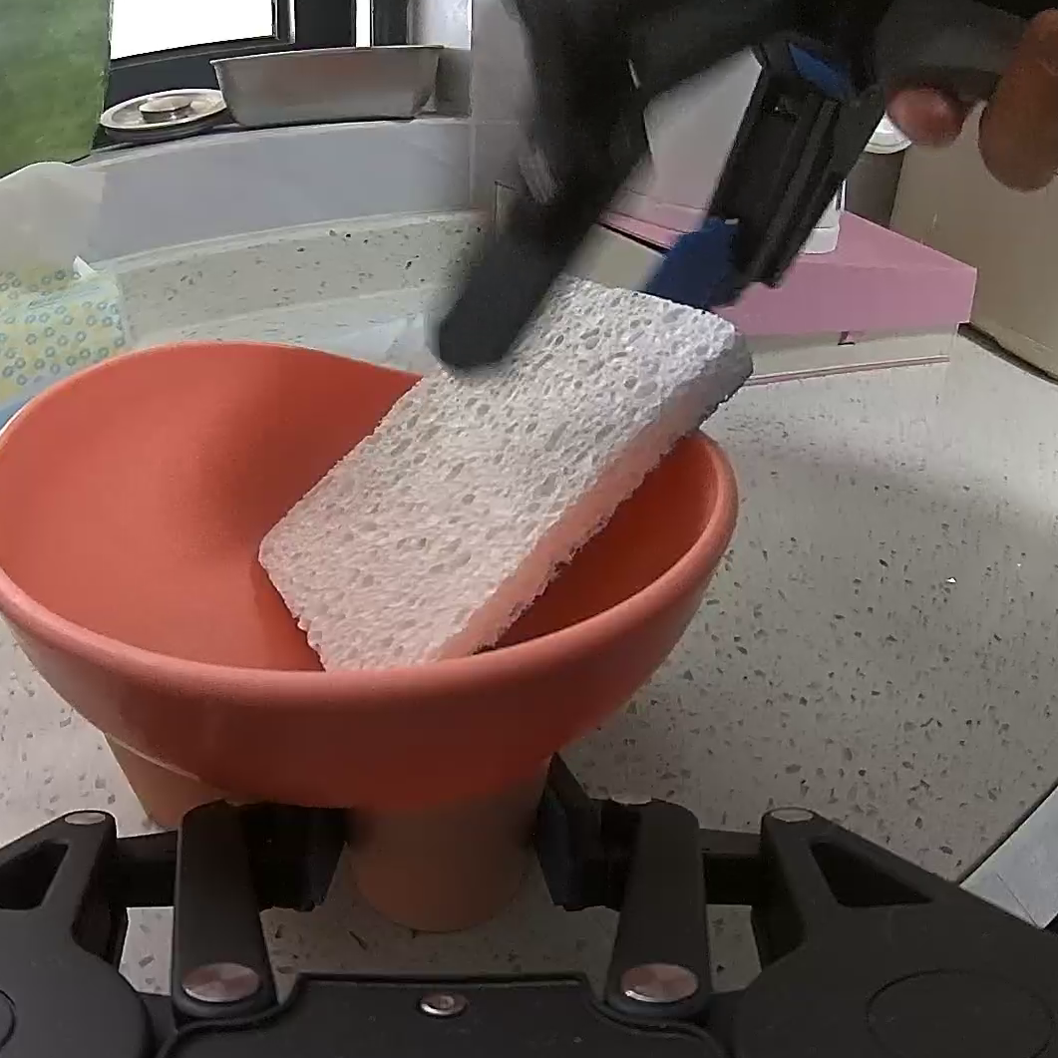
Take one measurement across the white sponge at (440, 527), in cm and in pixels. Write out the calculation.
Real size ≈ 9.8 cm
Edges: (317, 653), (666, 301)
Apparent size = √((666 − 317)² + (653 − 301)²) = 496 px
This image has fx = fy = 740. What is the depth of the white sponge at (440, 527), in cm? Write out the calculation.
Distance = focal length × real size / apparent size = 740 × 9.8 / 496 = 14.6 cm
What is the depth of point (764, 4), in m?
0.082
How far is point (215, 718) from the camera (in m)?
0.081
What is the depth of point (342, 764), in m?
0.086
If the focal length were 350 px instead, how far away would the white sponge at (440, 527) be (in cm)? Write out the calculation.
Distance = focal length × real size / apparent size = 350 × 9.8 / 496 = 6.9 cm
